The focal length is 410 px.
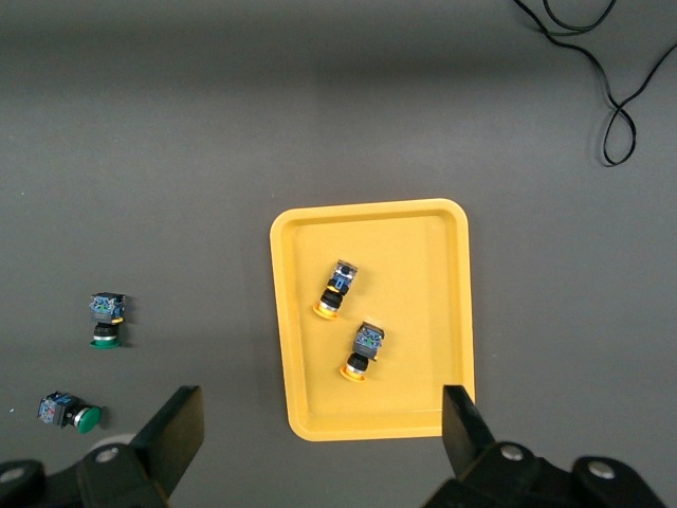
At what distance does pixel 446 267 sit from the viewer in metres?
0.581

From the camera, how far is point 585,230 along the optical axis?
1.855ft

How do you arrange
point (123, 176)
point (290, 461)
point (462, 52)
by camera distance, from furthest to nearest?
point (290, 461) → point (123, 176) → point (462, 52)

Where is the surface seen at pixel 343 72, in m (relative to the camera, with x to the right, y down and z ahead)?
(0.002, -0.251, 0.559)

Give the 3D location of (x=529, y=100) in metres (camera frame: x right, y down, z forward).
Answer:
(0.254, -0.210, 0.549)

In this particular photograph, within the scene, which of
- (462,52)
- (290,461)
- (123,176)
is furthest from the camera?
(290,461)

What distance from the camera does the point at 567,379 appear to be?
592 millimetres

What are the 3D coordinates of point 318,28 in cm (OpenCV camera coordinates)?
(-3.1, -31.0, 55.4)

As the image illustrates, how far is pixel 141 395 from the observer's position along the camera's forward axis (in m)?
0.634

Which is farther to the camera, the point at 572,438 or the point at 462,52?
the point at 572,438

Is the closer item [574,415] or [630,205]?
[630,205]

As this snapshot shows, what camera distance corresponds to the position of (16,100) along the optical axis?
0.590 metres

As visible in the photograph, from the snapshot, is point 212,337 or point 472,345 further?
point 212,337

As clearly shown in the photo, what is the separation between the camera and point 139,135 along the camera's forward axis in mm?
586

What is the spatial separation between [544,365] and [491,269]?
6.44 inches

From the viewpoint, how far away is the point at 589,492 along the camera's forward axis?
89 mm

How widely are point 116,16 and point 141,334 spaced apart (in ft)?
1.508

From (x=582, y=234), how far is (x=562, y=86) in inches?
7.99

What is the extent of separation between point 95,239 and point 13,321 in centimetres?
19.2

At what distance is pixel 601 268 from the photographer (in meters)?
0.570

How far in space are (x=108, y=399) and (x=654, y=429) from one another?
82.6 cm

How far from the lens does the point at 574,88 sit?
54.4cm

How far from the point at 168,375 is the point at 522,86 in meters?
0.661
